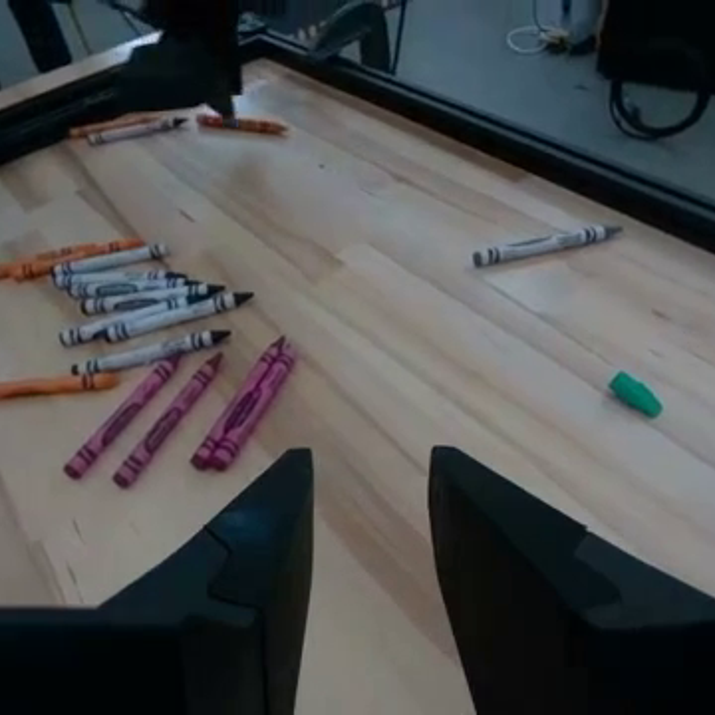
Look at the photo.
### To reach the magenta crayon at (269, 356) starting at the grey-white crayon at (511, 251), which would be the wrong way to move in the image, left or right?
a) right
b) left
a

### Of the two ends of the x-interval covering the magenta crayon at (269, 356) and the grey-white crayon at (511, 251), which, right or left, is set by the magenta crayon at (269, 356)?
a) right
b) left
b

